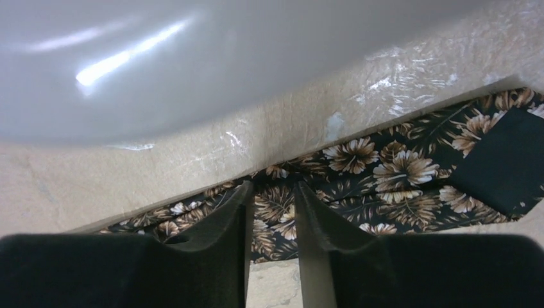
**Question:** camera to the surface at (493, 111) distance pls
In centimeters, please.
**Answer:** Around 11.9 centimeters.

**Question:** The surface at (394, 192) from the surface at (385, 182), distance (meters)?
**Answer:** Around 0.008 meters.

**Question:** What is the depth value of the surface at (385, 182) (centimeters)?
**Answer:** Roughly 14.6 centimeters.

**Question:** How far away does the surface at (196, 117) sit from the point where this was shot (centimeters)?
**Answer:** Estimated at 13.9 centimeters.

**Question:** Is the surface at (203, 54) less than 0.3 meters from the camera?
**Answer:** yes

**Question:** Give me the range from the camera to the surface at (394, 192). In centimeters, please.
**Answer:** Close to 14.6 centimeters.

